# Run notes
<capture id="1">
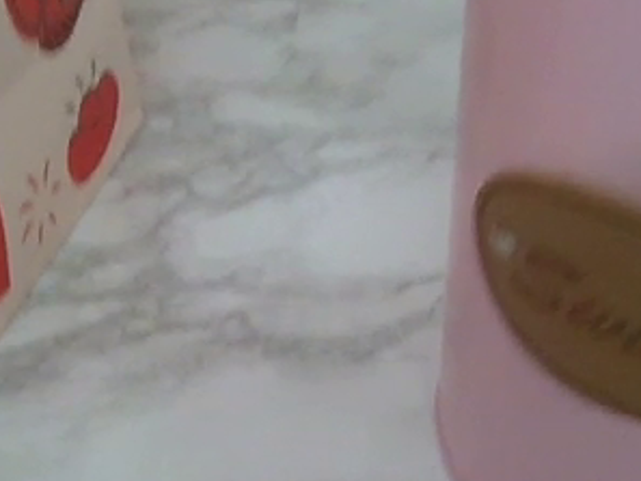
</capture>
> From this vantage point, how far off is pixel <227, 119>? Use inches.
The camera is 12.4 in from pixel <227, 119>.
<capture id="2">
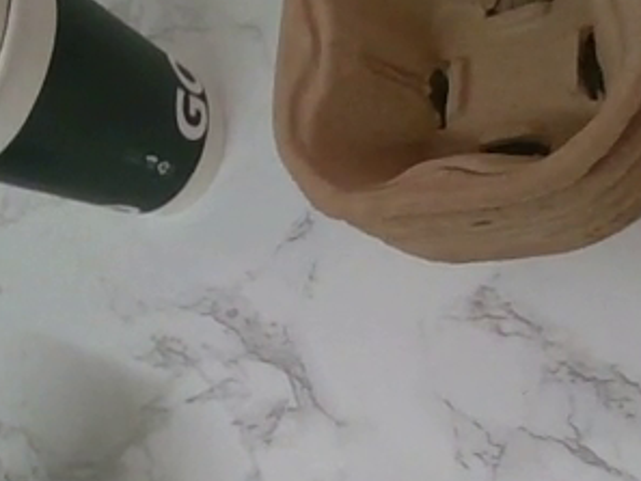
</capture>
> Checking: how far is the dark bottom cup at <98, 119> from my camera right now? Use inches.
Estimated at 11.5 in.
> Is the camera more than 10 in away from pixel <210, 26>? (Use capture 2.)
yes
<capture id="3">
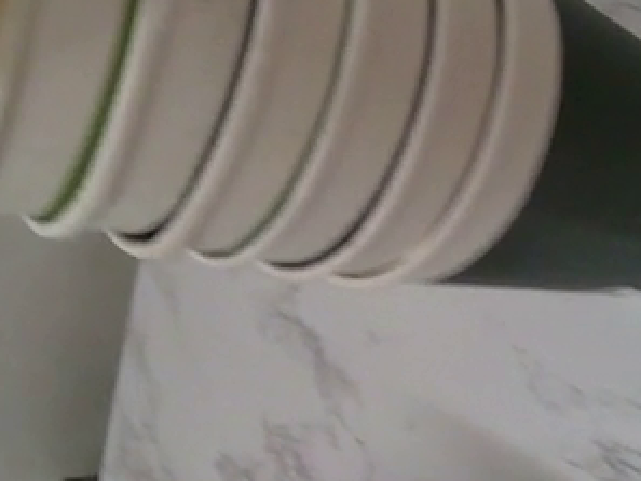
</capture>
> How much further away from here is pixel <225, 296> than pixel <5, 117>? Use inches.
I'd say 14.0 in.
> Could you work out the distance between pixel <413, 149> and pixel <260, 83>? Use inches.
Around 1.3 in, point to point.
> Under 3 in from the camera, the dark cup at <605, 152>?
no
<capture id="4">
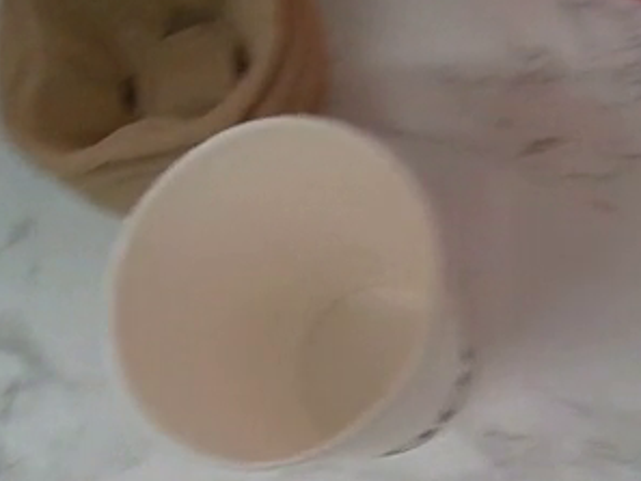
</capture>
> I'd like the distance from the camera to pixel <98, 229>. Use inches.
Close to 14.4 in.
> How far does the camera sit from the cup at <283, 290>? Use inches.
Roughly 11.5 in from the viewpoint.
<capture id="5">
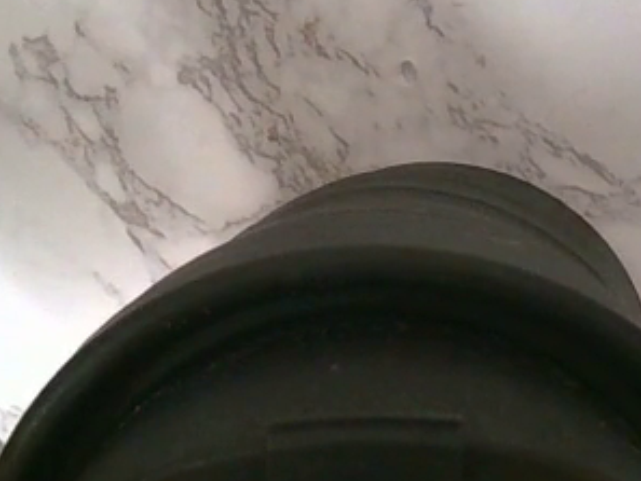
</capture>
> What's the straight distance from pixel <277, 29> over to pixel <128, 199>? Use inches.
Estimated: 2.0 in.
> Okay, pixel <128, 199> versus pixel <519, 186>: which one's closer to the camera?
Should be pixel <519, 186>.
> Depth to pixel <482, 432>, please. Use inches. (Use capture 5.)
Close to 2.7 in.
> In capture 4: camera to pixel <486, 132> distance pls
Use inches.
It's roughly 12.6 in from the lens.
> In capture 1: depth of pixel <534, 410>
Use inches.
That's 5.8 in.
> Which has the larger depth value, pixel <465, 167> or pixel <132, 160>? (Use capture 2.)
Pixel <132, 160>.
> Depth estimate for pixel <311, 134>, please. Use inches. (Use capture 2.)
Somewhere near 9.3 in.
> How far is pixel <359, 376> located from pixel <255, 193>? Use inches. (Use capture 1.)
It comes to 3.3 in.
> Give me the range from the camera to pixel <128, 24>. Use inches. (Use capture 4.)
Looks like 13.4 in.
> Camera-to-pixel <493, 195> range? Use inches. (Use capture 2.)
I'd say 7.5 in.
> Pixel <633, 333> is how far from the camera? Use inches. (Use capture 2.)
That's 9.5 in.
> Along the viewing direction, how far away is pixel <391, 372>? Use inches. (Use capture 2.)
Its depth is about 11.3 in.
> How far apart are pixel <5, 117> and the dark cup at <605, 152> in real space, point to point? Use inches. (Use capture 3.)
roughly 4.7 in
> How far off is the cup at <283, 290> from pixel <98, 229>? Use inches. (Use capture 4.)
It comes to 4.4 in.
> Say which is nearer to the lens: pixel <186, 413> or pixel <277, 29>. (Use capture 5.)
It's pixel <186, 413>.
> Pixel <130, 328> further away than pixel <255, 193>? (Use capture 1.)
no
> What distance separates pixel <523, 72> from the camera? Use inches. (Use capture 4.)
The camera is 12.7 in from pixel <523, 72>.
